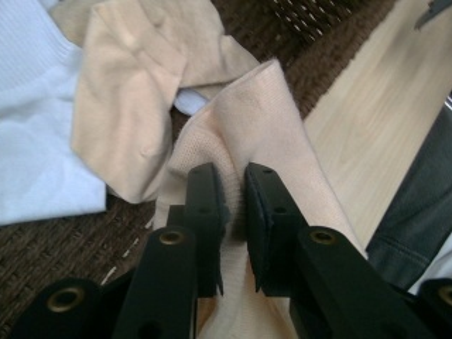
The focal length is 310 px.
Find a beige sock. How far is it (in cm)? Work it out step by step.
Position in the image: (133, 65)
Opposite edges: (76, 92), (168, 107)
Size in pixels = √((168 - 76)² + (107 - 92)²) = 93 px
Real size ≈ 6.6 cm
Depth = focal length × real size / size in pixels = 310 × 6.6 / 93 = 22.0 cm
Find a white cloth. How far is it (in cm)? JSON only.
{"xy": [33, 182], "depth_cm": 21.5}
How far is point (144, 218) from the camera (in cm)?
24.5
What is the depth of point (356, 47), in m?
0.180
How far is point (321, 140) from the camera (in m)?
0.304
